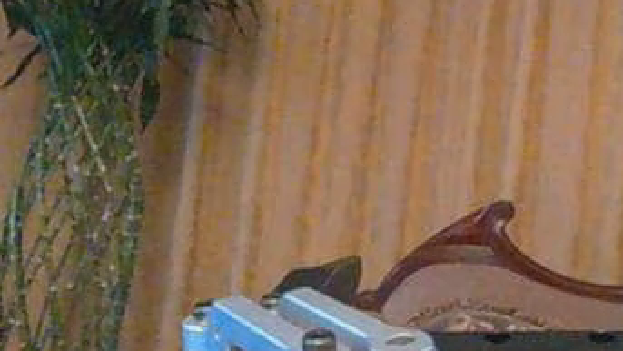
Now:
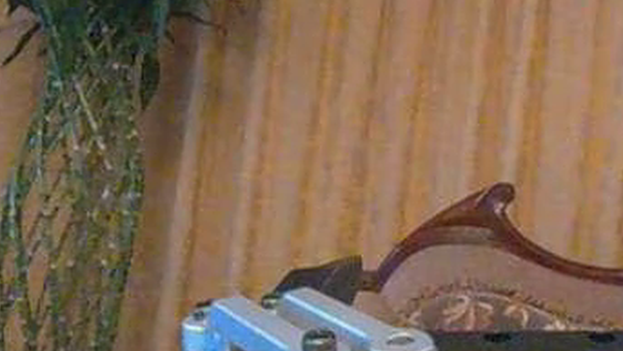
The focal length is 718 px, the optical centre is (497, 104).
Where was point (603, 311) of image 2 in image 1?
[605, 329]
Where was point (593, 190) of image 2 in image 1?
[593, 206]
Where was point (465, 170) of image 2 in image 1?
[465, 187]
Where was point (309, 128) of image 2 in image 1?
[309, 147]
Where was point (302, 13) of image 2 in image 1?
[301, 32]
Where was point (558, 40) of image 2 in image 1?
[557, 57]
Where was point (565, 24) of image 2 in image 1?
[564, 41]
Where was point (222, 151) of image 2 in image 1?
[222, 171]
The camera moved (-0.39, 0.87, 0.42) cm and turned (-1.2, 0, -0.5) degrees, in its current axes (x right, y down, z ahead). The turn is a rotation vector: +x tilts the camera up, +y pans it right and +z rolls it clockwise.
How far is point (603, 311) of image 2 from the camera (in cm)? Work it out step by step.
In image 1: (605, 329)
Lens distortion: small
Corrected for the turn = (605, 329) rotated by (1.2, 0, 0.5) degrees = (602, 314)
Parallax in y = 314 − 311 = 3 px, too small to triangulate
Estimated depth ≈ 167.5 cm
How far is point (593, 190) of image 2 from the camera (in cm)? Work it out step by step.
In image 1: (593, 206)
Lens distortion: small
Corrected for the turn = (593, 206) rotated by (1.2, 0, 0.5) degrees = (592, 192)
Parallax in y = 192 − 190 = 2 px, too small to triangulate
Estimated depth ≈ 232.9 cm
